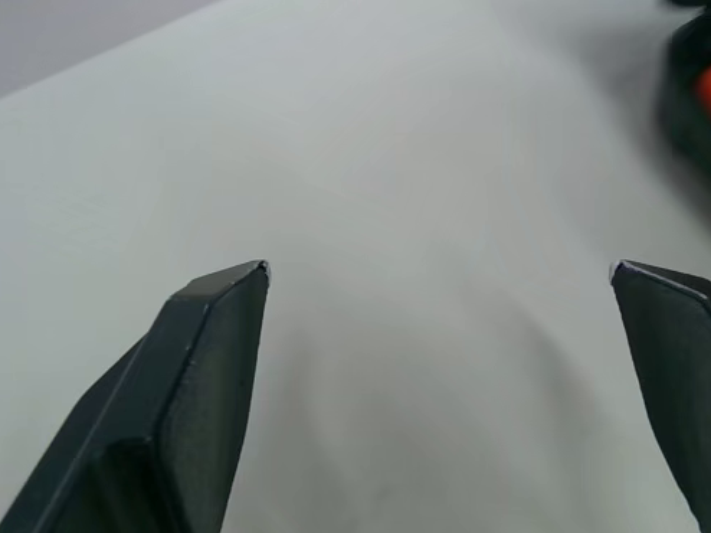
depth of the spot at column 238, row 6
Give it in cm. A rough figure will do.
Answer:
The depth is 24 cm.
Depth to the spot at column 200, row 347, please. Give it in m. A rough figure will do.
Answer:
The camera is 0.07 m from the spot at column 200, row 347.
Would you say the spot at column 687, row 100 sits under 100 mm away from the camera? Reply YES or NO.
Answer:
NO
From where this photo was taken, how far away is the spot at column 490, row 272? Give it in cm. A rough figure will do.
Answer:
Depth: 16 cm.
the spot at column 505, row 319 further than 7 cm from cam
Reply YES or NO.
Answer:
YES
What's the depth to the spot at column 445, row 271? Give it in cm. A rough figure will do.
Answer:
Looks like 16 cm.
